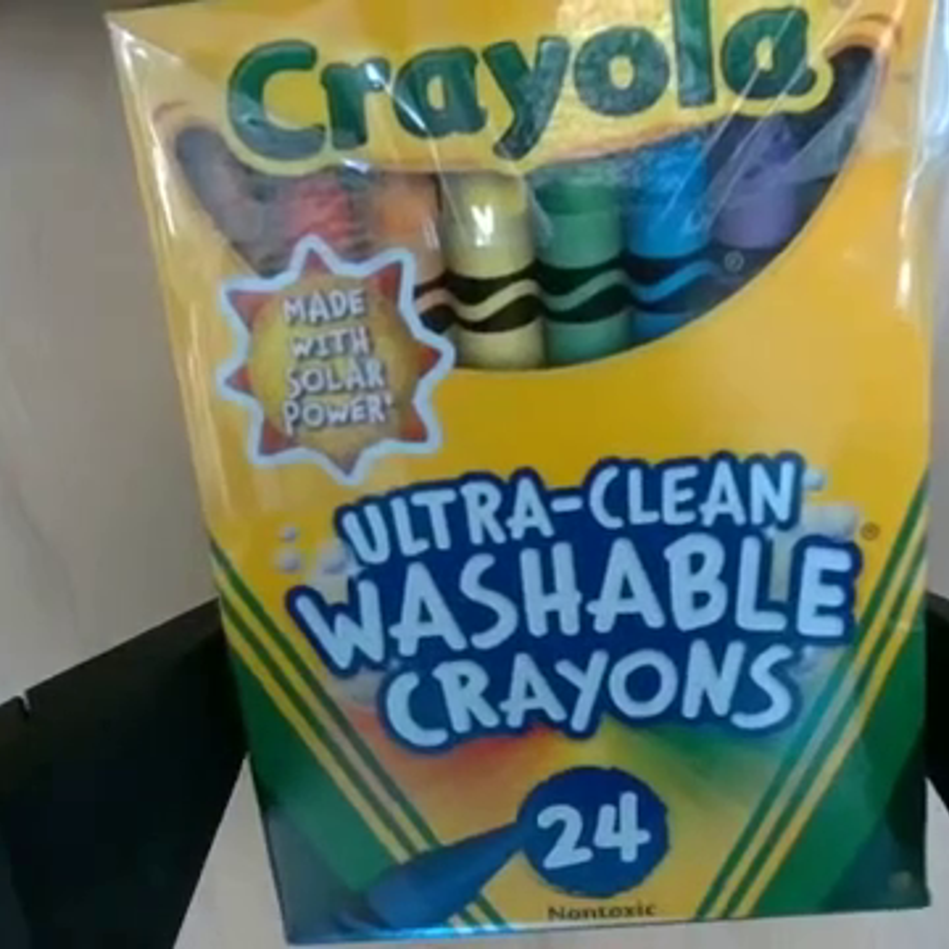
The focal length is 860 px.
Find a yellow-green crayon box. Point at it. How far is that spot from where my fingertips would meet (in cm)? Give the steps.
Where the fingertips would meet: at (561, 632), depth ≈ 11.0 cm
Yellow-green crayon box: at (546, 222), depth ≈ 7.6 cm
Forward = object depth − fingertip depth = 7.6 − 11.0 = -3.4 cm
Right of the fingertips ≈ -0.4 cm
Down from the fingertips ≈ -4.2 cm
Straight-line distance = √(forward² + right² + down²) = √((-3.4)² + (-0.4)² + (-4.2)²) = 5.4 cm
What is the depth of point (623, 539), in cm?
8.1
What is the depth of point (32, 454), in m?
0.112
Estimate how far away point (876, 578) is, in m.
0.081
